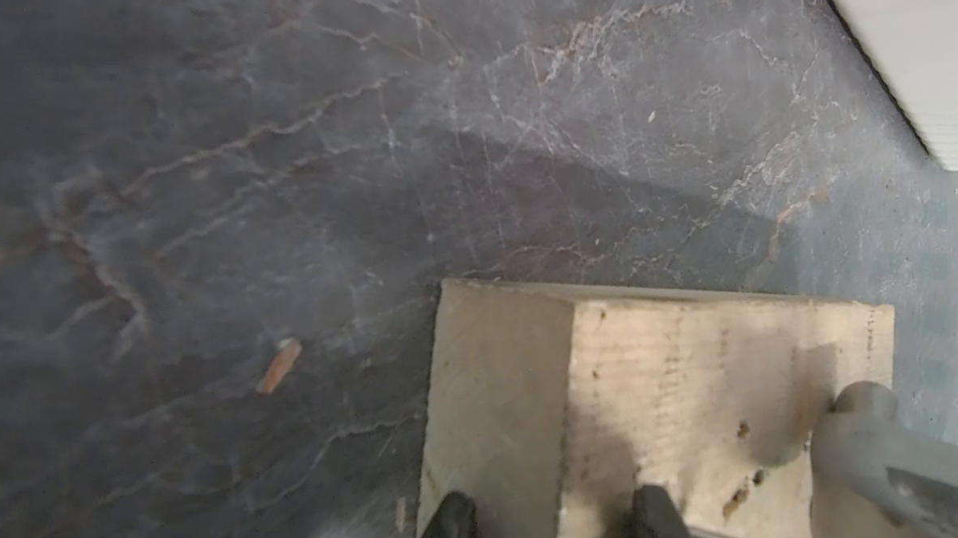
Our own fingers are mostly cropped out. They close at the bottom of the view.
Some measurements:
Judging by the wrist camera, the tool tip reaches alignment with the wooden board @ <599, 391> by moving up.
